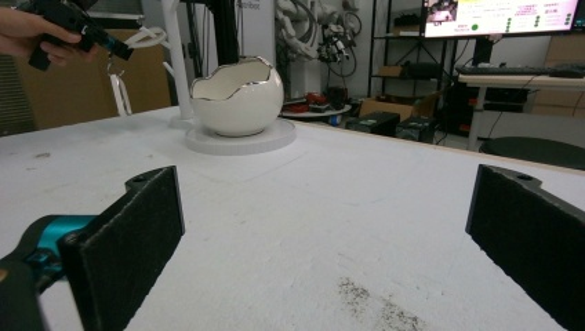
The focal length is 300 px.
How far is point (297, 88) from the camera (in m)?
3.308
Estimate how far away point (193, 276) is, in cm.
18.8
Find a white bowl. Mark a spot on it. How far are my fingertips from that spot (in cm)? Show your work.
Where the fingertips would meet: pixel (315, 182), depth ≈ 11.2 cm
White bowl: pixel (236, 97), depth ≈ 38.1 cm
Ahead = object depth - fingertip depth = 38.1 - 11.2 = 26.9 cm
Right of the fingertips ≈ -7.9 cm
Down from the fingertips ≈ -9.3 cm
Distance = √(ahead² + right² + down²) = √(26.9² + (-7.9)² + (-9.3)²) = 29.5 cm
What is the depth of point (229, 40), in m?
1.265
